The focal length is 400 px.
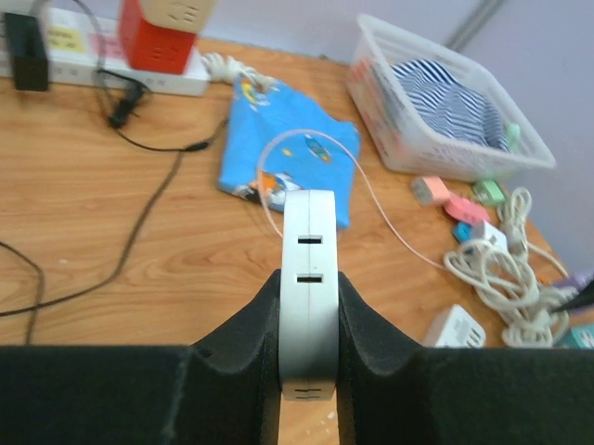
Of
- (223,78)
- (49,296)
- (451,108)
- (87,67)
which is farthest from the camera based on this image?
(451,108)

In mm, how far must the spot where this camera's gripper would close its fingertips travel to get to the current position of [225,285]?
220

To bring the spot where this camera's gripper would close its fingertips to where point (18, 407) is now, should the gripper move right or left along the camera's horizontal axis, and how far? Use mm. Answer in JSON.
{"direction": "left", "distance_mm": 28}

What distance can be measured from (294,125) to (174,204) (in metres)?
0.198

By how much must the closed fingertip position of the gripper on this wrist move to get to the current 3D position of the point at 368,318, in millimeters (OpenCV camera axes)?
(12, 3, -52)

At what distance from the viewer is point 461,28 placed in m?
0.824

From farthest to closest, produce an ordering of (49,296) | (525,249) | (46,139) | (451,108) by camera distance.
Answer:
(451,108), (525,249), (46,139), (49,296)

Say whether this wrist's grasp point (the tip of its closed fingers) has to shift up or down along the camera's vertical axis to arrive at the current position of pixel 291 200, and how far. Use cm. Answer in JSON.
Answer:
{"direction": "up", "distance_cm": 2.7}

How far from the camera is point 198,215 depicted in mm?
383

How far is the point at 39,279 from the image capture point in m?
0.287

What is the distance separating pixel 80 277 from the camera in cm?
30.2

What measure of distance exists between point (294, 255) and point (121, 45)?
0.398 metres

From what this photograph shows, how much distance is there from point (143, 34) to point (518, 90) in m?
0.699

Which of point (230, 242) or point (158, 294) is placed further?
point (230, 242)

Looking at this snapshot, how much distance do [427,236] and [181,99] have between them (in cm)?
35.7

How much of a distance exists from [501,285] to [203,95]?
43.5 centimetres

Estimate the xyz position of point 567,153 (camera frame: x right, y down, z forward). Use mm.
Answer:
(497, -127, 713)

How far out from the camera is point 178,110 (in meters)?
0.452

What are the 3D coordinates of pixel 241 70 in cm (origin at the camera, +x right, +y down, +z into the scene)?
(-6.9, -19.1, 51.0)

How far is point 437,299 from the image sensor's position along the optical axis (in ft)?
1.565

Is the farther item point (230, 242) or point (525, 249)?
point (525, 249)

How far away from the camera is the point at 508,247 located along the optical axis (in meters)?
0.589

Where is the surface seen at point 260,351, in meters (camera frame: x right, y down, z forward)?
(-0.007, 0.025, 0.077)

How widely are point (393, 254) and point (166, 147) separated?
28.4 centimetres

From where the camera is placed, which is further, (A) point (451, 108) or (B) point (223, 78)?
(A) point (451, 108)

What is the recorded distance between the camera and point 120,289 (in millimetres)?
311

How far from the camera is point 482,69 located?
29.97 inches
